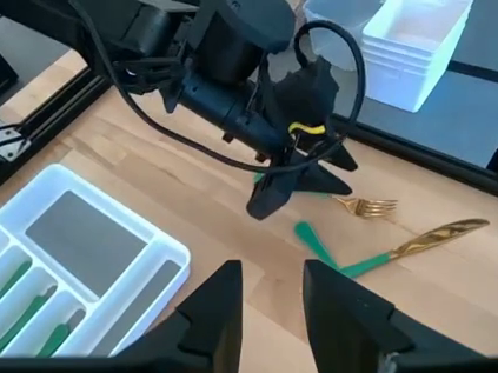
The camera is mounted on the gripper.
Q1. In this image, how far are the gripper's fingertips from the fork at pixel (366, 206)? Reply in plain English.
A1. Straight-line range from the fingertips to the fork at pixel (366, 206): 42.9 centimeters.

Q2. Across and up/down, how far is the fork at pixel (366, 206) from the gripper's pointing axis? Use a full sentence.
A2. The alignment correction needed for the fork at pixel (366, 206) in the tool frame is 15.4 centimeters to the right and 11.4 centimeters down.

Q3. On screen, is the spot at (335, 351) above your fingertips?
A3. No.

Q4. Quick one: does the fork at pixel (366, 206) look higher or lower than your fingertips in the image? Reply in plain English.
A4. In the image, the fork at pixel (366, 206) appears higher than the fingertips.

